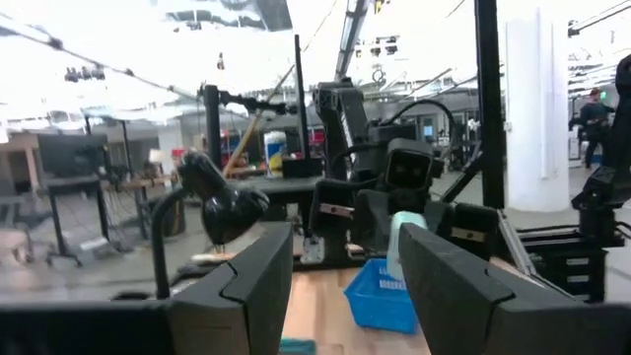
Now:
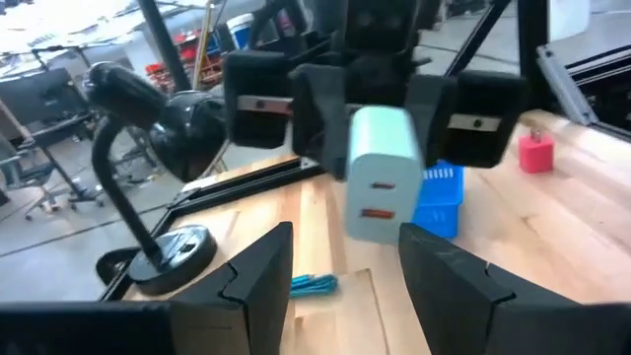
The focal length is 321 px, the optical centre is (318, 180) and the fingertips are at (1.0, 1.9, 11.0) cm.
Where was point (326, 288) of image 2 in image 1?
[307, 349]
